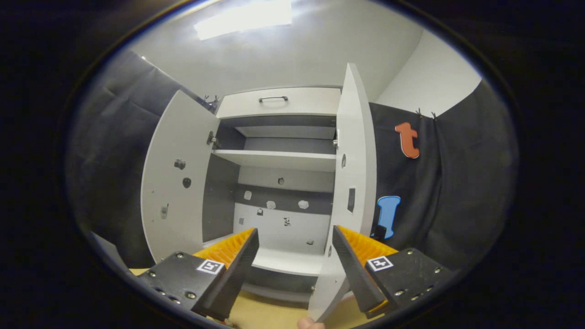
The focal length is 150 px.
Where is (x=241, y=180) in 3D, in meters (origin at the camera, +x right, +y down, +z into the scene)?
(-0.301, 0.081, 0.802)

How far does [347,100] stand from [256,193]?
0.68 m

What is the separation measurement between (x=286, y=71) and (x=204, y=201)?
190.3 cm

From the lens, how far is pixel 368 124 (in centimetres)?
17.5

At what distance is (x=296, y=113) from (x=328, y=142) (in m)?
0.31

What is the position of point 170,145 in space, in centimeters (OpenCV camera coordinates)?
(-35.3, -7.5, 30.6)

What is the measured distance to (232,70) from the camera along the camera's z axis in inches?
56.33

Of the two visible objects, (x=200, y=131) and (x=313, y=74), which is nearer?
(x=200, y=131)

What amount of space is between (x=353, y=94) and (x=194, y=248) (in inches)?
28.54

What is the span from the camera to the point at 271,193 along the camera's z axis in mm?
761

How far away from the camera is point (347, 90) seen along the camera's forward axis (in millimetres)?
261

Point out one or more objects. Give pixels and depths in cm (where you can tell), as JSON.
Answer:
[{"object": "cabinet", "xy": [279, 159]}, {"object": "metal handle", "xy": [273, 99], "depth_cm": 50.5}]

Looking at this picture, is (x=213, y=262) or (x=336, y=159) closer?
(x=213, y=262)

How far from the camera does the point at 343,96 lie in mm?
308

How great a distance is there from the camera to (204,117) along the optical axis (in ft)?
1.41

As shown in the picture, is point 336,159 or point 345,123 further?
point 336,159

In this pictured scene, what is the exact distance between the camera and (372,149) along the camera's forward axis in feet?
0.55

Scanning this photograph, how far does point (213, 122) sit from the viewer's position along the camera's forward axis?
0.49 meters
